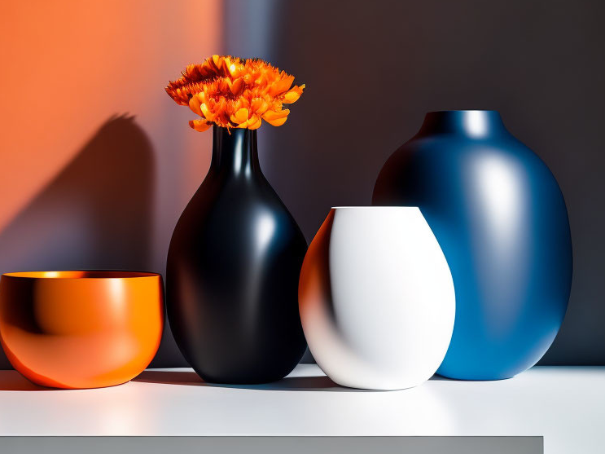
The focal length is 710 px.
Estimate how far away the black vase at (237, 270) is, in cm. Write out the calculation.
Edge pixels: (238, 129), (234, 383)
Actual span ≈ 23.7 cm
Span in the image = sqrt((238 - 234)^2 + (383 - 129)^2) = 254 px
Distance = focal length * actual span / span in the image = 710 * 23.7 / 254 = 66.2 cm
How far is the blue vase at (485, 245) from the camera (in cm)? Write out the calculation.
Edge pixels: (432, 111), (531, 365)
Actual span ≈ 25.4 cm
Span in the image = sqrt((531 - 432)^2 + (365 - 111)^2) = 273 px
Distance = focal length * actual span / span in the image = 710 * 25.4 / 273 = 66.1 cm
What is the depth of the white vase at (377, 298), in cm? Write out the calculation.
Edge pixels: (377, 205), (377, 390)
Actual span ≈ 16.0 cm
Span in the image = 390 - 205 = 185 px
Distance = focal length * actual span / span in the image = 710 * 16.0 / 185 = 61.4 cm
